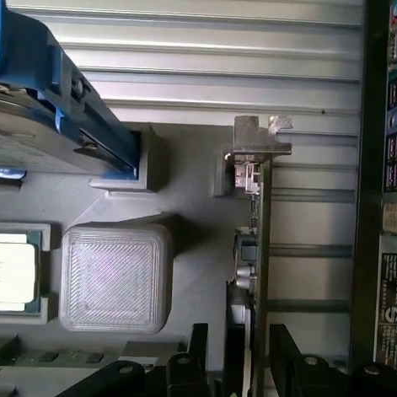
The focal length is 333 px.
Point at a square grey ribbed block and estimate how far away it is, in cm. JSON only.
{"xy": [115, 276], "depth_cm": 8.5}
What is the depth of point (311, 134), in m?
0.24
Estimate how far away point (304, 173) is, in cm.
23.7
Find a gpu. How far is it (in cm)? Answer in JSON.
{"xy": [257, 244], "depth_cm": 15.5}
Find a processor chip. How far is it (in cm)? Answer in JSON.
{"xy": [2, 271], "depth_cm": 20.9}
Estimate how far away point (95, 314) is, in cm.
8.6
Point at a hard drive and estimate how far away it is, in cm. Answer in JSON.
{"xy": [29, 101], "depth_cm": 8.8}
